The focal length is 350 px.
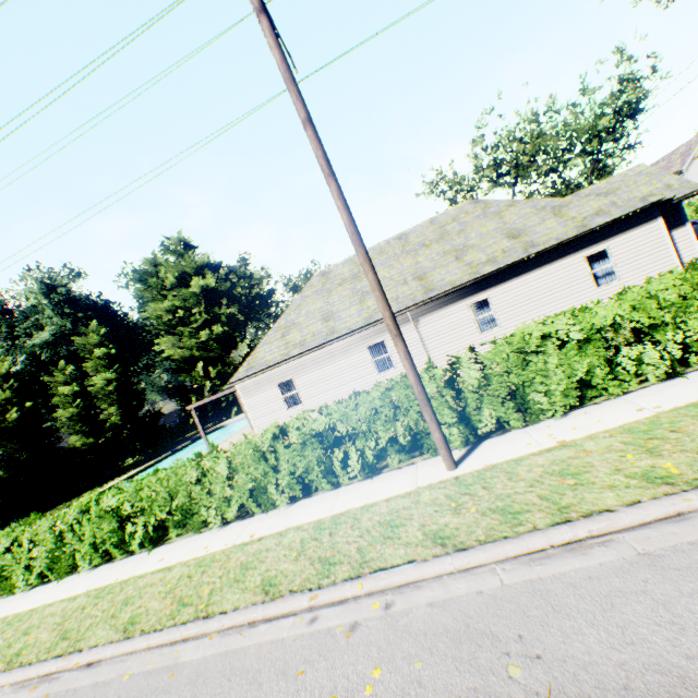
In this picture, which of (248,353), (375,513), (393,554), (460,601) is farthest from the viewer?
(248,353)

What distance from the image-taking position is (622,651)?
8.78 ft

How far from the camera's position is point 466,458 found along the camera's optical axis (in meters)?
6.63

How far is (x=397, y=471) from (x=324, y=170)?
19.9ft

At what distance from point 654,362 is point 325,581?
678 centimetres

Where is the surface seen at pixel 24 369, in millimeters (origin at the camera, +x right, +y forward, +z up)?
(-38146, 41031, -2372)

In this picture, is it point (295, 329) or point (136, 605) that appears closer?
point (136, 605)

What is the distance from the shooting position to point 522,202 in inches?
693

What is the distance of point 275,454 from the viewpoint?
26.5ft

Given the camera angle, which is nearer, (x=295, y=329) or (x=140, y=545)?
(x=140, y=545)

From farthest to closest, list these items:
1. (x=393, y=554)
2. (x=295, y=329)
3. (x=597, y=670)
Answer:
(x=295, y=329), (x=393, y=554), (x=597, y=670)

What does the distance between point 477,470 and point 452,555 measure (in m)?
2.04

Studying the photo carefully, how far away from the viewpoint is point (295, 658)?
3.88 meters

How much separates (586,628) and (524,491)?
2.06 metres

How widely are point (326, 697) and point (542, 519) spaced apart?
2.98 metres

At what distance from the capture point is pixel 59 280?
43312 mm

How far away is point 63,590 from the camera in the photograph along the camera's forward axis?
8.59m

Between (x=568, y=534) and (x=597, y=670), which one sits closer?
(x=597, y=670)

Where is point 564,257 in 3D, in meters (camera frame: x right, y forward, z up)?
(9.15, 14.83, 3.87)

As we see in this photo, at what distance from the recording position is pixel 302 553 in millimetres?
5719

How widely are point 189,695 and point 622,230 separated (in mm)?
18842

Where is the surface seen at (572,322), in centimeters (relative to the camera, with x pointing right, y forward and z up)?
(422, 661, 51)

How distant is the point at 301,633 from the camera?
421cm
